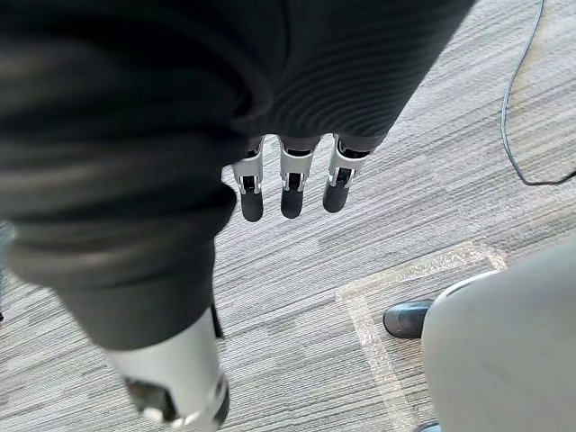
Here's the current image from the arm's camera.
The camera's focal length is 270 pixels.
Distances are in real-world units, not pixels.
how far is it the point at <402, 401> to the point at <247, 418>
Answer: 32.6 centimetres
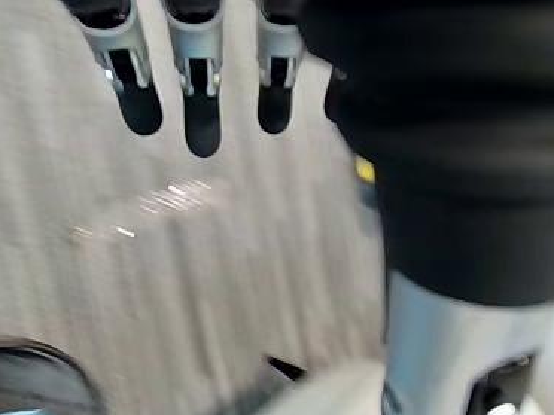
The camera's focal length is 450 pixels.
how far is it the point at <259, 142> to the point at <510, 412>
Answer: 97.1 centimetres
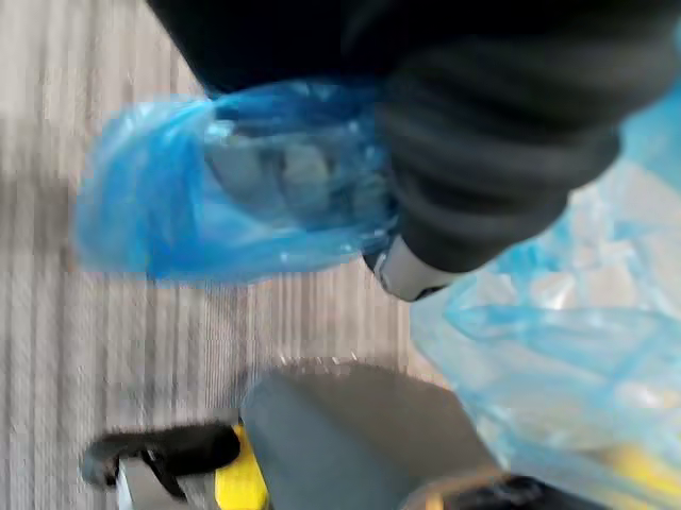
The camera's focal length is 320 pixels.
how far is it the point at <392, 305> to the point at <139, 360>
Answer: 40.8 centimetres
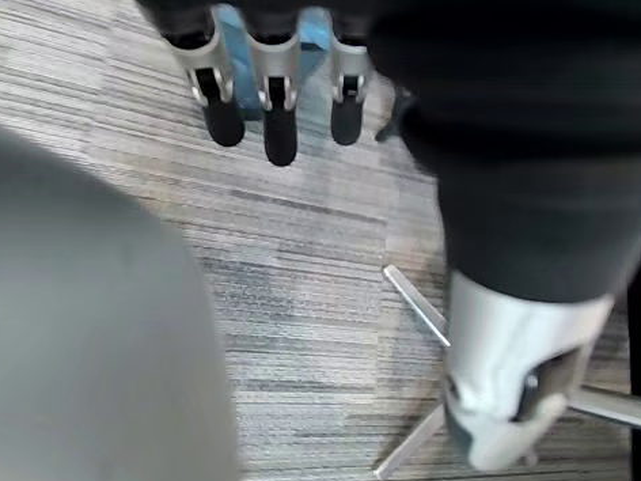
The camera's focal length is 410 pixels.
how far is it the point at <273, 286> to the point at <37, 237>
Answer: 47.5 centimetres
